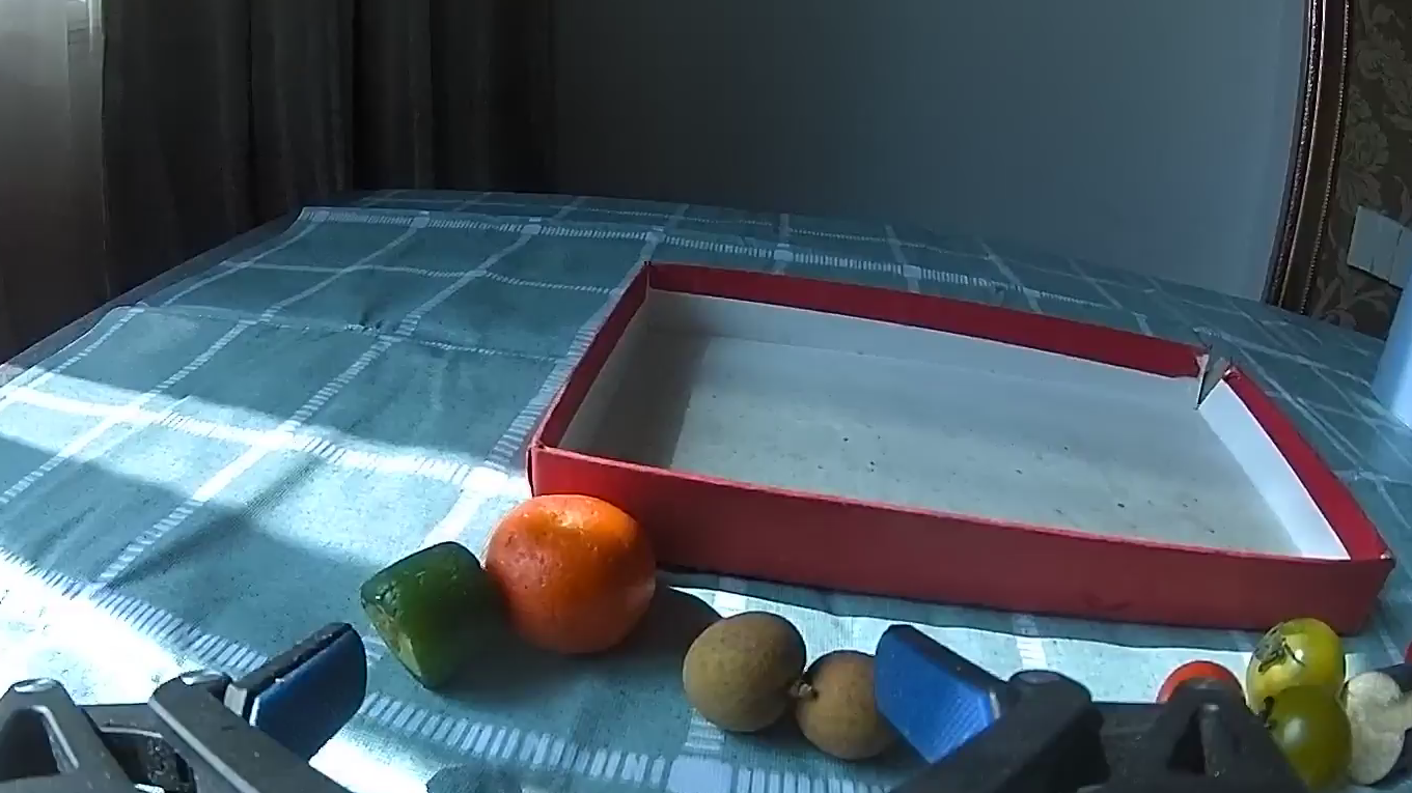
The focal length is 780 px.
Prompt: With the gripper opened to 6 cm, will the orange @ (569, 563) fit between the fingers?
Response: Yes.

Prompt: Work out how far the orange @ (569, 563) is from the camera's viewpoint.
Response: 18.5 cm.

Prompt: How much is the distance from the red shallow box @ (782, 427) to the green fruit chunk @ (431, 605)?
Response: 17.1 cm.

